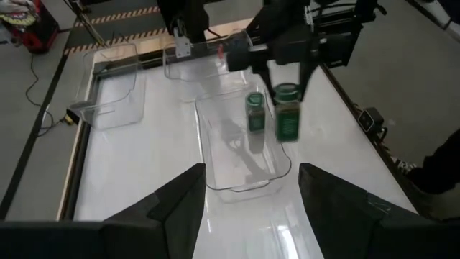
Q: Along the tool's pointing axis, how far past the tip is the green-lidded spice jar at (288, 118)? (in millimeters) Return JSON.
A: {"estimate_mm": 295}
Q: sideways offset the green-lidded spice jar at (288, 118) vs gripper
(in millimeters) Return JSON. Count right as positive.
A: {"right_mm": 88}
